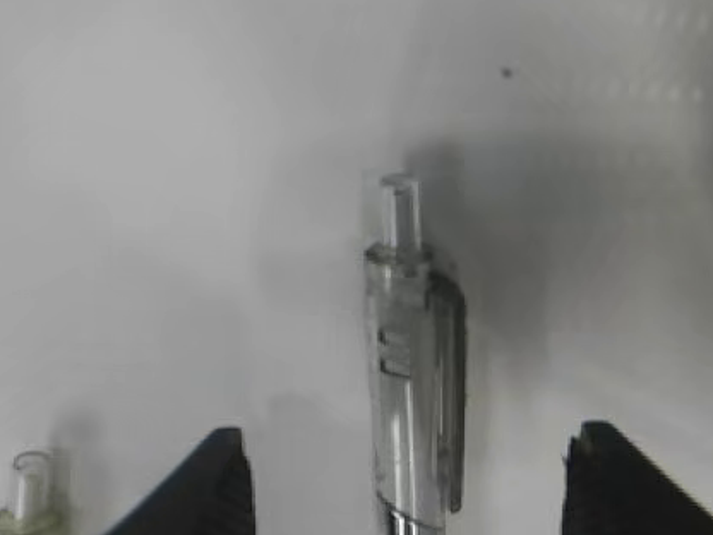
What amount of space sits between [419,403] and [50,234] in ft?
0.20

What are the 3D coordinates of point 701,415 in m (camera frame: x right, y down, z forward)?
(0.059, 0.026, 0.142)

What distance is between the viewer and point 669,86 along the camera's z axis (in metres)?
0.12

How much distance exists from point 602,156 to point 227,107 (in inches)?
2.26

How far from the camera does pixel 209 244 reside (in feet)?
0.44

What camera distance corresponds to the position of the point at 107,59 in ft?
0.41

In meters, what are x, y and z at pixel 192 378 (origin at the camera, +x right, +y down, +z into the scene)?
(-0.027, 0.018, 0.140)

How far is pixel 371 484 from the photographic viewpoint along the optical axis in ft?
0.48

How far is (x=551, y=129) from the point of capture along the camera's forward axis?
0.416 feet

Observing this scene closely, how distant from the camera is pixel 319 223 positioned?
0.432 ft

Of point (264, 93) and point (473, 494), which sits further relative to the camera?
point (473, 494)

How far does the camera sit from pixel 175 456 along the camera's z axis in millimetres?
145

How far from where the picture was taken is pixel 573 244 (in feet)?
0.43

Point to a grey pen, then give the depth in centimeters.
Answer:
(413,458), 13.4 centimeters

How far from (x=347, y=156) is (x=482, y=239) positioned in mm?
25
